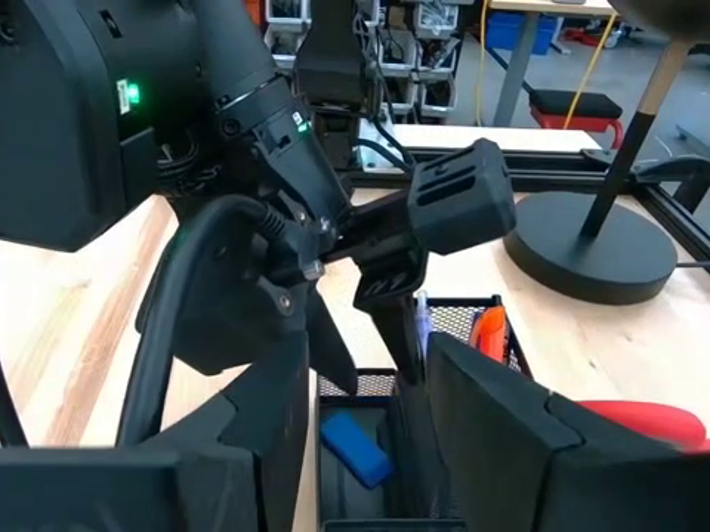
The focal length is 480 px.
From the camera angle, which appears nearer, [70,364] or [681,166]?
[70,364]

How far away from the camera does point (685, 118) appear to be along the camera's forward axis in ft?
9.61

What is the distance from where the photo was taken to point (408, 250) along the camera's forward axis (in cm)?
19.8

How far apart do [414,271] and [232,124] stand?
0.09 metres

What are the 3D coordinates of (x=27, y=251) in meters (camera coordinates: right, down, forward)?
(-0.310, -0.013, 0.428)

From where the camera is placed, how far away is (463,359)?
0.295 ft

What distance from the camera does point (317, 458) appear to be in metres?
0.29

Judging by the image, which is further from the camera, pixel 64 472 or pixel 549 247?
pixel 549 247

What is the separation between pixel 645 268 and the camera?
0.44 metres

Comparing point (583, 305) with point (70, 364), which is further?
point (583, 305)

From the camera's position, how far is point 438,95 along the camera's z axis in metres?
2.14

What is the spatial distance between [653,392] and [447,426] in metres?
0.34

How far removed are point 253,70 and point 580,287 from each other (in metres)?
0.36

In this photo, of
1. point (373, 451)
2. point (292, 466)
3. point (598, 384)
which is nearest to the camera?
point (292, 466)

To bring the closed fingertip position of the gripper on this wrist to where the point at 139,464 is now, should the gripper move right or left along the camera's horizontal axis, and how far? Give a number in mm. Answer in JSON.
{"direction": "left", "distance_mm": 18}

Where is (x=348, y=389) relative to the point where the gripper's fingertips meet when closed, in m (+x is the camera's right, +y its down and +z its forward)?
(-0.006, 0.047, 0.146)

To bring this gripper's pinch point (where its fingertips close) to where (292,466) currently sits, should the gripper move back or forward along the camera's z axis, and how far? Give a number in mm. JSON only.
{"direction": "back", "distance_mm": 28}

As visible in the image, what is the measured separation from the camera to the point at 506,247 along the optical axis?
0.49 m

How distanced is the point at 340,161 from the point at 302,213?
0.38 meters

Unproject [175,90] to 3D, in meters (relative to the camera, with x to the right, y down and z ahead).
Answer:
(-0.050, -0.048, 0.128)

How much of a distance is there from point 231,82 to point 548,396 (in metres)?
0.14

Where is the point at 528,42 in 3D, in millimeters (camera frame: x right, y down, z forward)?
(791, -1026, 2246)

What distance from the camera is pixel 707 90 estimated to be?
331.5cm

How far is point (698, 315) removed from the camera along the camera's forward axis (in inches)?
17.18

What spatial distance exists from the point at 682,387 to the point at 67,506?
0.44m

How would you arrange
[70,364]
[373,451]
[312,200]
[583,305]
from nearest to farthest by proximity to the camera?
[312,200] < [373,451] < [70,364] < [583,305]

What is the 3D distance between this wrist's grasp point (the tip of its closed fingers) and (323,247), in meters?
0.09
